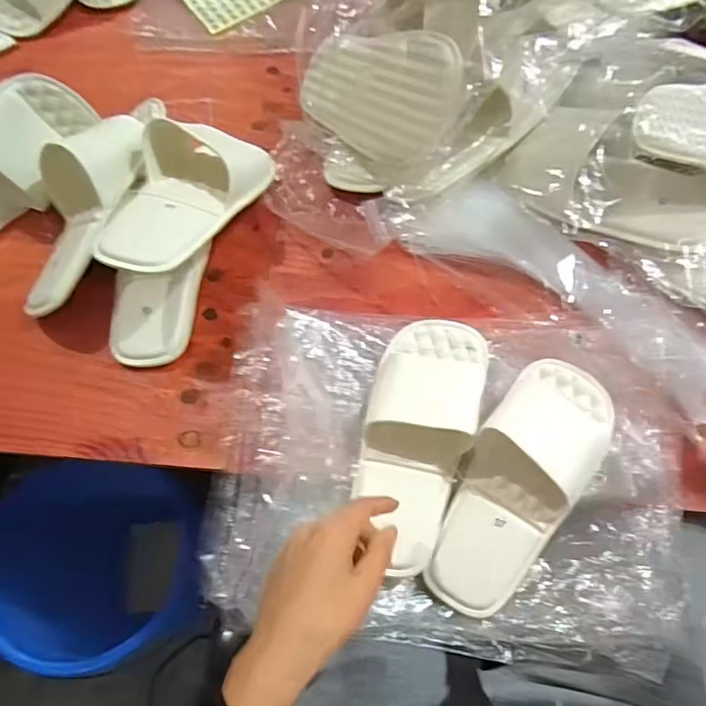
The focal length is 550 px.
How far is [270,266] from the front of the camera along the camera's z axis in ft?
1.988

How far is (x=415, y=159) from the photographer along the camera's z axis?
0.526 m

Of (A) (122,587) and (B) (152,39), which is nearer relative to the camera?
(B) (152,39)

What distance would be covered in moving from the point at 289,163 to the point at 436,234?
188 mm

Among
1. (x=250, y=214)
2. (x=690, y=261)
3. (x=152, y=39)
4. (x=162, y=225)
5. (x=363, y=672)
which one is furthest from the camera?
(x=152, y=39)

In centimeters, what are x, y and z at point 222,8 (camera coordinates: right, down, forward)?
(-16.0, -43.5, 79.0)

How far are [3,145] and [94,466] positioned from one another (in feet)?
1.449

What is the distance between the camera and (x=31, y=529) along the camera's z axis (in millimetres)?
775

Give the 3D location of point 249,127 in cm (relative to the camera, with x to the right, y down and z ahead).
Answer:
(-11.6, -25.7, 70.0)

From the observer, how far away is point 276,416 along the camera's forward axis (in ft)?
1.695

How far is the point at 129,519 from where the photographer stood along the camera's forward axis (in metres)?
0.886

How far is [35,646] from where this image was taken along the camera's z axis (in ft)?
2.440

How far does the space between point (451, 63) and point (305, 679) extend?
0.477m

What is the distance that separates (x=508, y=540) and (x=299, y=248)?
369 millimetres

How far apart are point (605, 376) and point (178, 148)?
499mm

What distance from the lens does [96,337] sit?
0.585m

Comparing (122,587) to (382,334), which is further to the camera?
(122,587)

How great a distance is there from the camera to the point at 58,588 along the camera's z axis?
0.784 m

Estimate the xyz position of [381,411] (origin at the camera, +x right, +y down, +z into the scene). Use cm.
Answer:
(2.8, 5.6, 49.2)

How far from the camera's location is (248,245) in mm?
620

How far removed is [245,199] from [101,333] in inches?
7.80

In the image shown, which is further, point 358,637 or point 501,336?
point 501,336

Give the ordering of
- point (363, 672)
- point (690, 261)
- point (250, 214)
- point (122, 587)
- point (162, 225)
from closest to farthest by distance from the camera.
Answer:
point (363, 672) → point (690, 261) → point (162, 225) → point (250, 214) → point (122, 587)
